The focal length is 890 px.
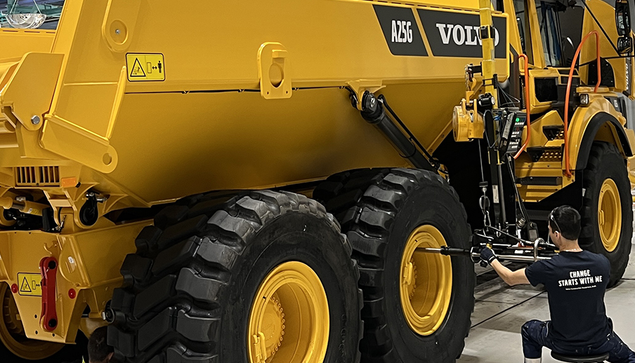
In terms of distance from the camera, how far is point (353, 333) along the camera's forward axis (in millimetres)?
4918

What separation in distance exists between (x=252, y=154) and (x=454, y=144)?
264 cm

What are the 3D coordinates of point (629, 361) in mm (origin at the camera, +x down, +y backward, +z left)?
(995, -5013, -1727)

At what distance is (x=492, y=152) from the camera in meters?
6.27

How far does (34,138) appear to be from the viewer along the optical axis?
357 centimetres

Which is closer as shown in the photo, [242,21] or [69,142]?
[69,142]

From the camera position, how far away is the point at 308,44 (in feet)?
15.9

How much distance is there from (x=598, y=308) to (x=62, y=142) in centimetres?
305

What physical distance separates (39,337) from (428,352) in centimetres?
236

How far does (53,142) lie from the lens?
3.60m

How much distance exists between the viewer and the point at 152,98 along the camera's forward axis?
404cm

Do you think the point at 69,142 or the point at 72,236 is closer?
the point at 69,142

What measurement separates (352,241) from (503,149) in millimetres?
1649

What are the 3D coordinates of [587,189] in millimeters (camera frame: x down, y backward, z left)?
(63, -7765, -2345)

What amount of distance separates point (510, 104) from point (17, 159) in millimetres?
3832

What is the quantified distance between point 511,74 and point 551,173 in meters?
1.12

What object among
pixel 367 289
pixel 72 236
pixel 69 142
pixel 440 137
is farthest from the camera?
pixel 440 137

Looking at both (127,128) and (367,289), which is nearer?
(127,128)

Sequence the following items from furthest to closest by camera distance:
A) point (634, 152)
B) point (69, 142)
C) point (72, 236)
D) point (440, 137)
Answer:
point (634, 152)
point (440, 137)
point (72, 236)
point (69, 142)

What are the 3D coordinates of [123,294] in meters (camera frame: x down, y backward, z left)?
(0.53, -4.20, 0.92)

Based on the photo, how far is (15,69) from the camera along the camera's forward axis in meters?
3.49

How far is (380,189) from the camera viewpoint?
5.35 metres

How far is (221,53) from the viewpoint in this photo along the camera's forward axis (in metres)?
4.31
